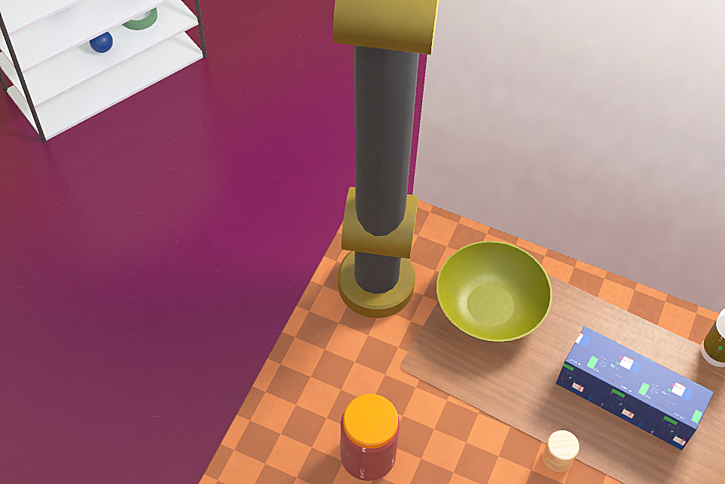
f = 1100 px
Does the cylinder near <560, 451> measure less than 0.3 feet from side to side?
Yes.
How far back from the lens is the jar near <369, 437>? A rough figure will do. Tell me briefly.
From the lens, the jar near <369, 437> is about 5 feet away.
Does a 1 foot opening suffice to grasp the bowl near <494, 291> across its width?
Yes.
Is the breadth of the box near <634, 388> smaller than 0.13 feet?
No.
